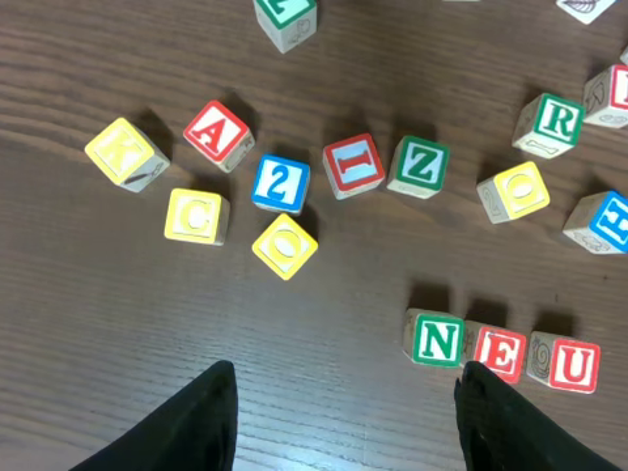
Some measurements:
The wooden cube at (563, 360) is to the right of the end effector, true? (yes/no)

yes

The wooden block at (216, 132) is to the right of the end effector, true? (yes/no)

no

Please report the distance between the lens and the wooden block at (216, 132).

around 25.4 cm

How far forward, along the gripper's axis, is the wooden cube at (563, 360) from the tips of the jaws?

around 13.0 cm

To aim straight at the wooden block at (216, 132), how far up or down in the gripper's own frame should the gripper travel?

1.6 cm up

